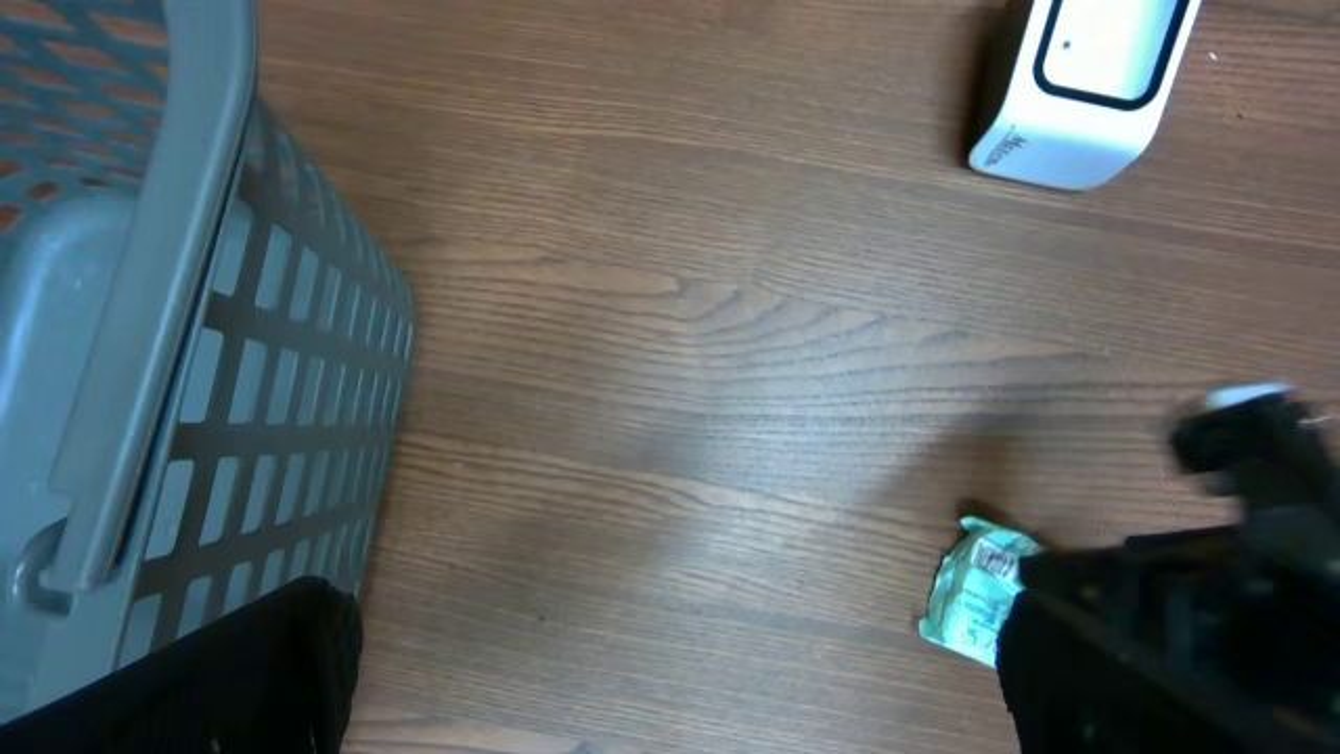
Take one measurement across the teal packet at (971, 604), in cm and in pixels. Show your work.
Physical span ≈ 7.6 cm
Opposite edges: (954, 649), (1002, 529)
Span in pixels = √((1002 - 954)² + (649 - 529)²) = 129 px
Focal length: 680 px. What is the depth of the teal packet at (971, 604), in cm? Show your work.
Distance from the camera = focal length · physical span / span in pixels = 680 · 7.6 / 129 = 40.1 cm
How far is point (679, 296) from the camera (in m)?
0.43
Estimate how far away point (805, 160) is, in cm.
43.8
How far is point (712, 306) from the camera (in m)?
0.43
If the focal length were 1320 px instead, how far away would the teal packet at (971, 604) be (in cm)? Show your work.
Distance from the camera = focal length · physical span / span in pixels = 1320 · 7.6 / 129 = 77.8 cm
